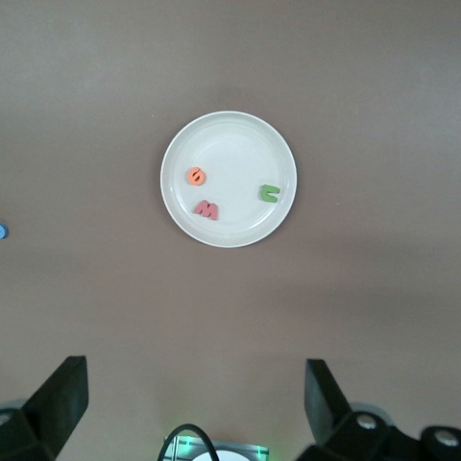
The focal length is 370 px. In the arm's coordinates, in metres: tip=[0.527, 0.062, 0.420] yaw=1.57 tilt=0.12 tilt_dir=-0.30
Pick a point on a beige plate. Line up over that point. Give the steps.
Beige plate: at (231, 130)
Where the gripper would land: (223, 209)
Error right in the image ≈ 0.013 m
Error up in the image ≈ 0.118 m
Image right, in the arm's axes = (cos(yaw), sin(yaw)) = (cos(1.57), sin(1.57)) = (0.001, 1.000)
Image up, in the arm's axes = (-sin(yaw), cos(yaw)) = (-1.000, 0.001)
Move = error right × image right + error up × image up = 0.013 × (0.001, 1.000) + 0.118 × (-1.000, 0.001) = (-0.118, 0.013) m
Goal = tip + move = (0.527, 0.062) + (-0.118, 0.013) = (0.409, 0.075) m
Length of the move = √((-0.118)² + 0.013²) = 0.119 m
Lined up already (within 0.02 m)? 0.119 ≥ 0.02, so no
